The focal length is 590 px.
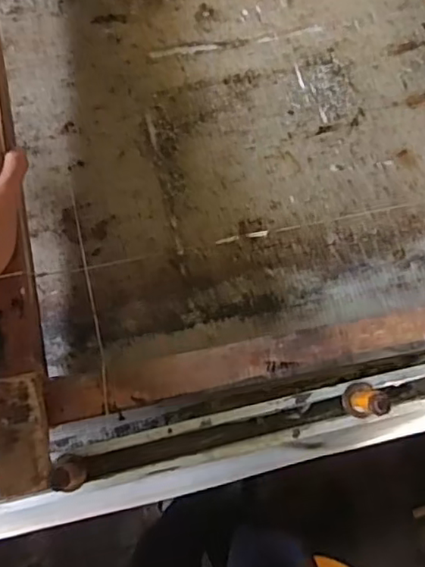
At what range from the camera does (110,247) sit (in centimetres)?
45.0

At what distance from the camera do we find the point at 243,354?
15.27 inches

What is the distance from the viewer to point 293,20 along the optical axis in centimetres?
49.6

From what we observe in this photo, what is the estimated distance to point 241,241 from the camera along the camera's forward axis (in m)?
0.453

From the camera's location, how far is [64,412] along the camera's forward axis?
37.8 cm

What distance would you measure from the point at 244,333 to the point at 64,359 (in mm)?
132

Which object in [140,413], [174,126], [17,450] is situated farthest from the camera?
[174,126]

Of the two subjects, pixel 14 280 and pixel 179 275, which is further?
pixel 179 275

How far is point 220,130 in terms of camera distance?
0.473 meters

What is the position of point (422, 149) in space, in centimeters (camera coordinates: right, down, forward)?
(16.8, -10.9, 47.8)

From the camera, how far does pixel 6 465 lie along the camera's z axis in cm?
35.5

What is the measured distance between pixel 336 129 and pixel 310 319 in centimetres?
15.7

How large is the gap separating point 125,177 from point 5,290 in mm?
136

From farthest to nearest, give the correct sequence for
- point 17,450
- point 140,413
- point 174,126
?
point 174,126 → point 140,413 → point 17,450

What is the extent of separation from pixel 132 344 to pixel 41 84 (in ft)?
0.755

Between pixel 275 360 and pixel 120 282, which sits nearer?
pixel 275 360

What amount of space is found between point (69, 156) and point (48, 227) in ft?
0.203

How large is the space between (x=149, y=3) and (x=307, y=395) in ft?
1.151

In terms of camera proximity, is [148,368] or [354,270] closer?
[148,368]

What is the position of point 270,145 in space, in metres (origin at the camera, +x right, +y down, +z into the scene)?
(0.046, -0.112, 0.472)

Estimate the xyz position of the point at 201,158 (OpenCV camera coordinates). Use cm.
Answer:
(-1.0, -10.2, 46.8)

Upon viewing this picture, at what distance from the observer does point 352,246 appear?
1.498 ft

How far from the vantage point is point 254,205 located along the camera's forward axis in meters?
0.461
